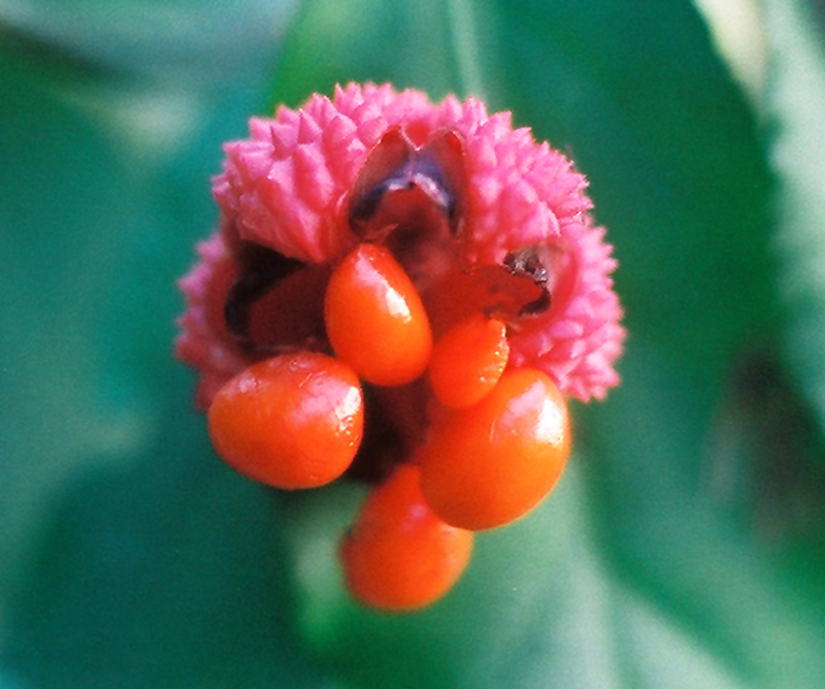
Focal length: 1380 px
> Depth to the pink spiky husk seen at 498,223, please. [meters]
~0.052 meters
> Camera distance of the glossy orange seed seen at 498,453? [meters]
~0.053 meters
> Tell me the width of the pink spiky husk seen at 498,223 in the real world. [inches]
~0.6 inches
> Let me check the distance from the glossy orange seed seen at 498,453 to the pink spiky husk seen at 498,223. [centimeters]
~0.9 centimeters
